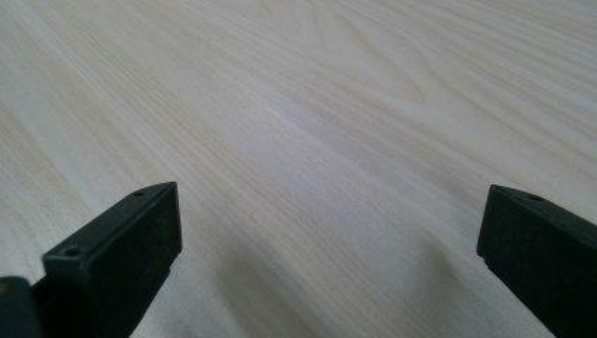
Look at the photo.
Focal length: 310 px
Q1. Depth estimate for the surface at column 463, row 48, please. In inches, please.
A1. Approx. 6.0 inches

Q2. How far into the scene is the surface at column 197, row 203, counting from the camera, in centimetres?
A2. Approx. 12.1 centimetres

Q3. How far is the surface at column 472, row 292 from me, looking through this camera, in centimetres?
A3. Approx. 10.3 centimetres

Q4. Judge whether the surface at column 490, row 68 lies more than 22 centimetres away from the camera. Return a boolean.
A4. False

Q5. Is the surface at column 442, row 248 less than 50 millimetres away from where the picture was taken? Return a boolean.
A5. False

